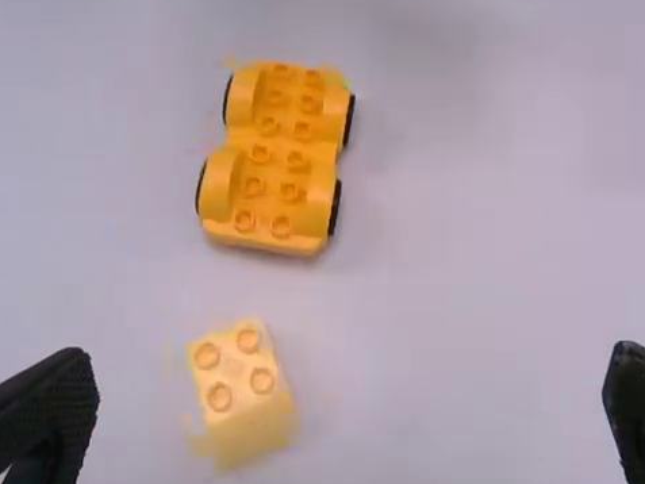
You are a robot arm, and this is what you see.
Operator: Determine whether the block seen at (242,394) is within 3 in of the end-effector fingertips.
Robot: no
